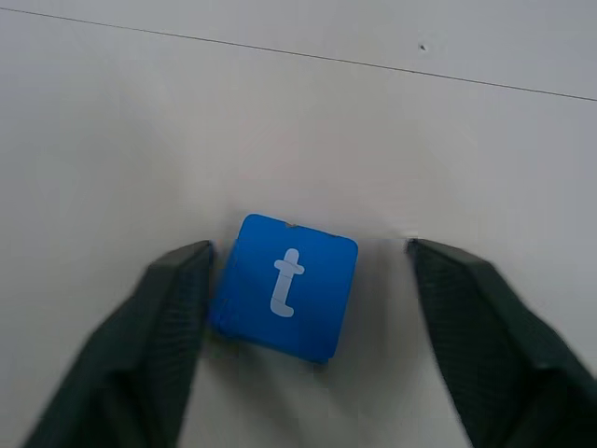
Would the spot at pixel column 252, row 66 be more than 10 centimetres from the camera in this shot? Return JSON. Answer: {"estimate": true}
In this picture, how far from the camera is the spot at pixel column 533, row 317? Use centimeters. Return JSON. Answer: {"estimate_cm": 6.3}
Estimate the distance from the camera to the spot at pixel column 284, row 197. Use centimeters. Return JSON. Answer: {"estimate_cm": 11.5}
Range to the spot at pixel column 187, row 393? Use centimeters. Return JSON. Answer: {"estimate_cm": 7.3}
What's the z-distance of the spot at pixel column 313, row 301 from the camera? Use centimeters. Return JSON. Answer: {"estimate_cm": 9.0}
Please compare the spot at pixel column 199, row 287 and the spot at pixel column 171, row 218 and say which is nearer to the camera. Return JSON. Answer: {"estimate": "spot at pixel column 199, row 287"}
